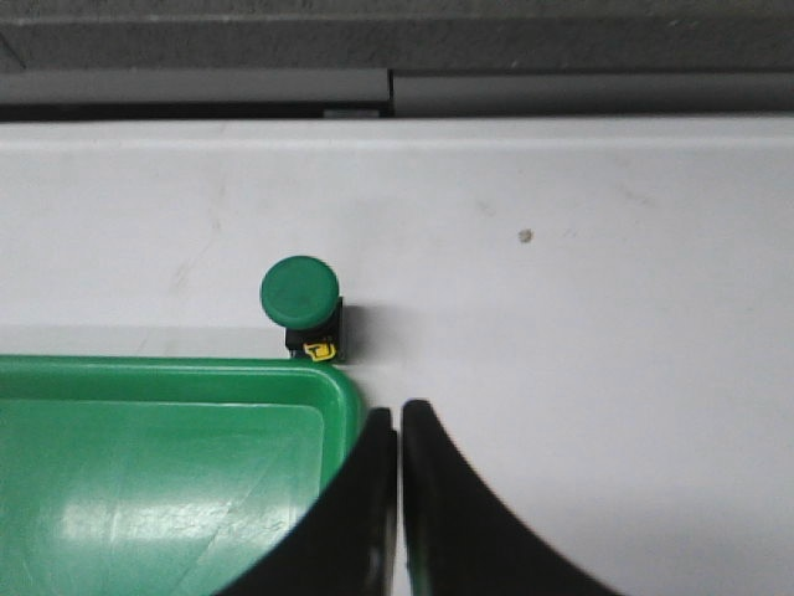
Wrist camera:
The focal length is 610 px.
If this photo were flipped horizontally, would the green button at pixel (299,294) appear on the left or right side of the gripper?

Right

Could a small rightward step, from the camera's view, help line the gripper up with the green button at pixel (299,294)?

No

